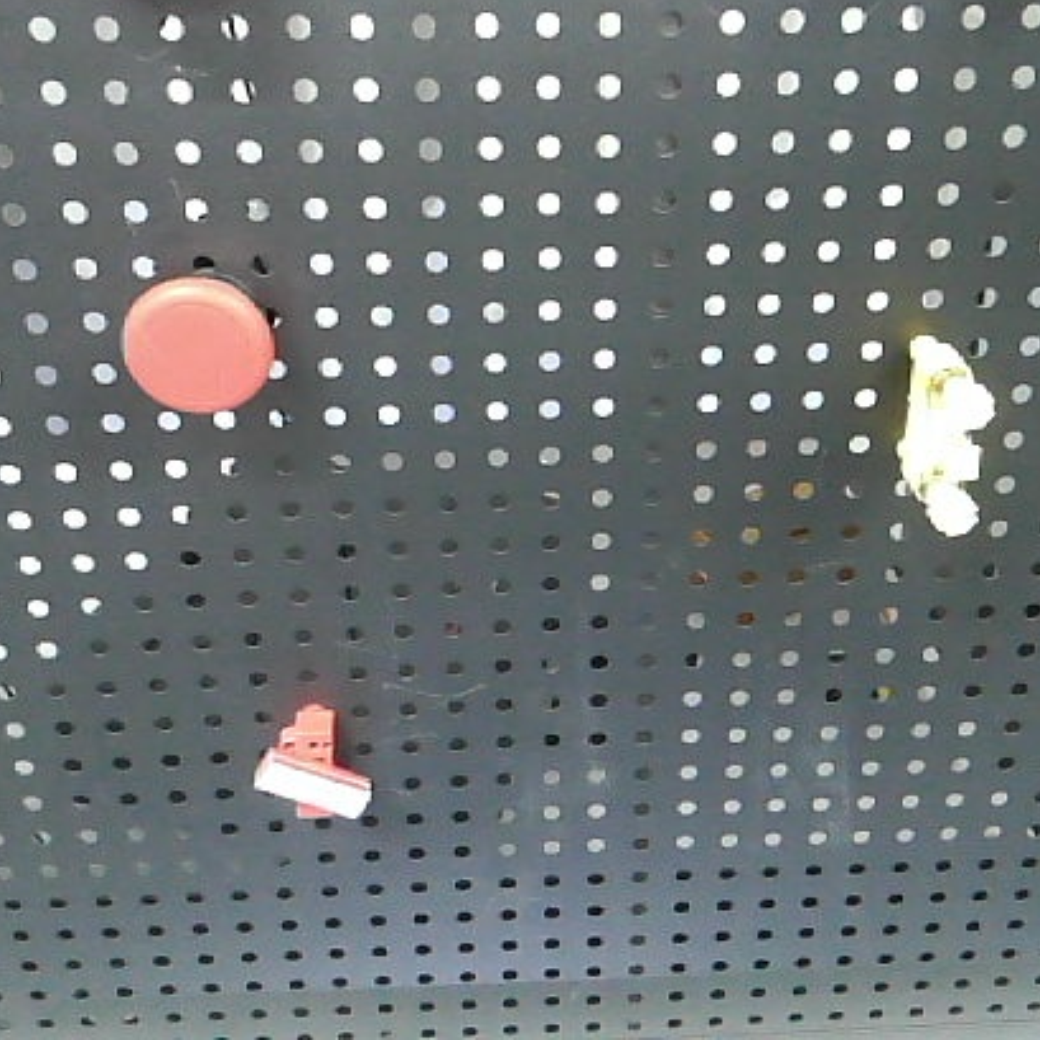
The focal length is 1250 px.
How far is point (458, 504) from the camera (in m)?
0.383
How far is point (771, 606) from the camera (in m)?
0.405
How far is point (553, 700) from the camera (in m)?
0.417
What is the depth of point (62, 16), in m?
0.315
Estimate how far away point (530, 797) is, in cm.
43.6
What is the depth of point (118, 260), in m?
0.341
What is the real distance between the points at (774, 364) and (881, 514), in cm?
6.4
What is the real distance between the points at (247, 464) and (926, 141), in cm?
21.4
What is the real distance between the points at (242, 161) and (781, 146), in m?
0.144
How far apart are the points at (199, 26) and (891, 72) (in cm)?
18.0
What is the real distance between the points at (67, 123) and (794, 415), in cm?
21.8
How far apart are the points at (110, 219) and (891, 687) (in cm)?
28.7
